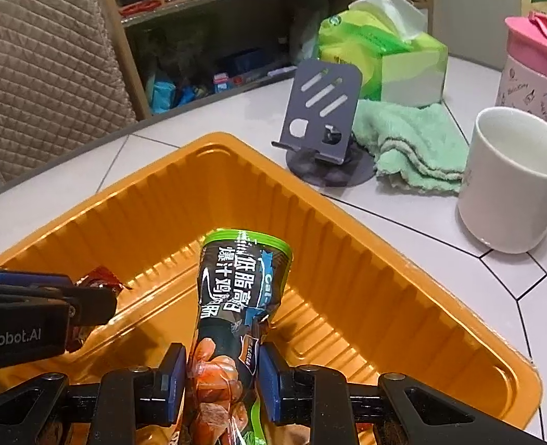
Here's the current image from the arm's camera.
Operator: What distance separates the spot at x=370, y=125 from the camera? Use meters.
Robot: 0.339 m
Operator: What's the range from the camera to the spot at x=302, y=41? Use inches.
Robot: 42.5 in
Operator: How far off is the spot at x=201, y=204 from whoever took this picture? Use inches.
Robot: 11.5 in
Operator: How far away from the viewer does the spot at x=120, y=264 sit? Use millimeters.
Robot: 267 mm
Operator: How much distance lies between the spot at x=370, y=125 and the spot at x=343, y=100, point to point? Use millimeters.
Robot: 53 mm
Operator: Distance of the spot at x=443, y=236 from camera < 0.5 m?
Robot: Yes
